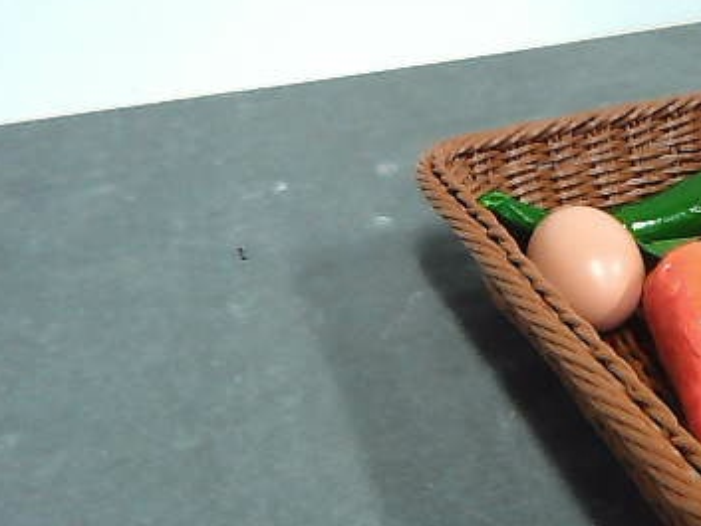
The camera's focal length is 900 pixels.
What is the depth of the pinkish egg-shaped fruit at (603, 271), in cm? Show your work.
Physical size: about 5.3 cm
Edges: (547, 215), (636, 305)
Apparent size = sqrt((636 - 547)^2 + (305 - 215)^2) = 127 px
Depth = focal length * physical size / apparent size = 900 * 5.3 / 127 = 37.6 cm
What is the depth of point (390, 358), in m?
0.388
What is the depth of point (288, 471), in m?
0.331
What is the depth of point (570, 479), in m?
0.315
